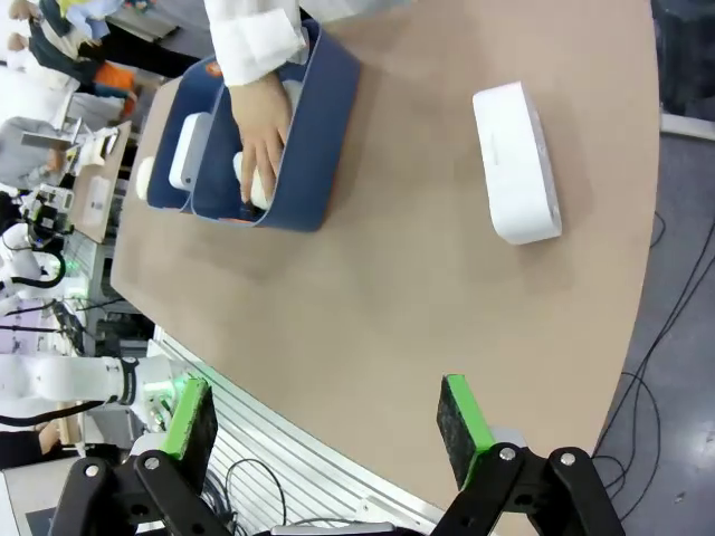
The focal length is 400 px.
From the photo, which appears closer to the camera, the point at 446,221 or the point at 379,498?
the point at 446,221

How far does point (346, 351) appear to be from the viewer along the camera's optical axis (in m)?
0.477

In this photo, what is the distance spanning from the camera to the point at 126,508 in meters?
0.079

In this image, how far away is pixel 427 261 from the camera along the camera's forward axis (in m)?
0.423

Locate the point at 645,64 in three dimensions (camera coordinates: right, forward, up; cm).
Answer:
(28.4, 28.9, 21.0)

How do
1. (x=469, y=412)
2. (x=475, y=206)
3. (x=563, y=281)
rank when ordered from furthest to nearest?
(x=475, y=206) > (x=563, y=281) > (x=469, y=412)

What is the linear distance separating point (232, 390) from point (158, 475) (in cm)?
80.5

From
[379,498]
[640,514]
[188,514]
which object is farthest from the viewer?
[640,514]

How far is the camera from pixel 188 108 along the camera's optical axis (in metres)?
0.695

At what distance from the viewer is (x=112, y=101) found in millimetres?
4033

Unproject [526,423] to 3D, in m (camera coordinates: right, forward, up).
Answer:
(0.155, 0.335, -0.136)

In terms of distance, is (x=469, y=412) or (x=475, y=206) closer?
(x=469, y=412)

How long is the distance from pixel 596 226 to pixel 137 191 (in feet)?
3.301

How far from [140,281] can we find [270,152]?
0.627 meters

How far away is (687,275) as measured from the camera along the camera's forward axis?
2.758ft

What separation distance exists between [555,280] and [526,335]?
0.057m

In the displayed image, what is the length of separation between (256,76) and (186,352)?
758 mm

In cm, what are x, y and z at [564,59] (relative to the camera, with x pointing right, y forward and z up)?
(21.6, 34.4, 22.7)

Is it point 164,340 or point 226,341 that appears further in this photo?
point 164,340

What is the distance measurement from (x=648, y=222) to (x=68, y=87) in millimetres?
5192

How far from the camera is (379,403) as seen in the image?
0.439m

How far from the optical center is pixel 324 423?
0.485 metres

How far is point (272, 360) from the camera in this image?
0.560 metres
